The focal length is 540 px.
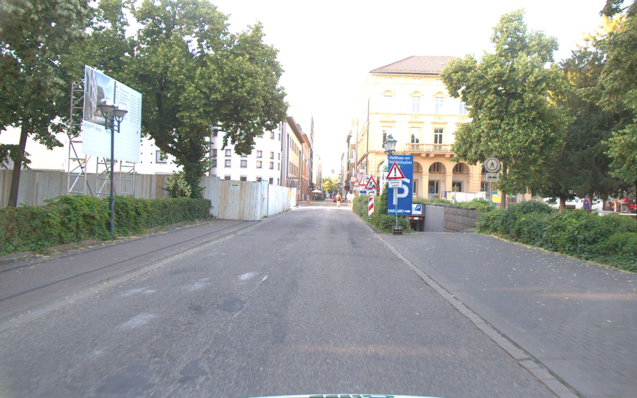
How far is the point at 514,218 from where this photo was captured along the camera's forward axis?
19038mm

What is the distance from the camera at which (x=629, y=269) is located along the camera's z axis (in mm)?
11512

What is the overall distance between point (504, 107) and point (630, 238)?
25.0 meters

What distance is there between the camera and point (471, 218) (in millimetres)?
26736

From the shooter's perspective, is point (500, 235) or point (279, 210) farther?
point (279, 210)

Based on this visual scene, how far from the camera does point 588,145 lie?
39642 mm

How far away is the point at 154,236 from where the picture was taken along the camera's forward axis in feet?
55.4

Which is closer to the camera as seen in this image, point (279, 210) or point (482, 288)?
point (482, 288)

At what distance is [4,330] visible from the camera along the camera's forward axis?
20.1ft

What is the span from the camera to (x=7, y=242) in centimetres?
1055

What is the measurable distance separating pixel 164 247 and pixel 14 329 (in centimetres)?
805

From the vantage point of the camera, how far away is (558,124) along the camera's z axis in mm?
34699

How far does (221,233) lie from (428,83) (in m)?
59.3

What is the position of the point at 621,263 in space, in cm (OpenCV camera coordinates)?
(676, 146, 1214)

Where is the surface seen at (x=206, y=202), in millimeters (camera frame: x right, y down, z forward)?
(-5819, 295, 26678)

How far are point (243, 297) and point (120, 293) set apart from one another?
196 cm

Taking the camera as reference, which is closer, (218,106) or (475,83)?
(218,106)

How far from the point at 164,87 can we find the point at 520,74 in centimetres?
2131

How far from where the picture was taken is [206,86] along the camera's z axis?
75.4ft

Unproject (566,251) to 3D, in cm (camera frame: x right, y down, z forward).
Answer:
(674, 149, 1490)

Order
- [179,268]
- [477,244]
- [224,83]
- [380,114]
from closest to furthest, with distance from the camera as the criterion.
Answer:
[179,268] → [477,244] → [224,83] → [380,114]

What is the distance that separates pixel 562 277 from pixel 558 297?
218cm

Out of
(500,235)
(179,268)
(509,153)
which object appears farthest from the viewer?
(509,153)
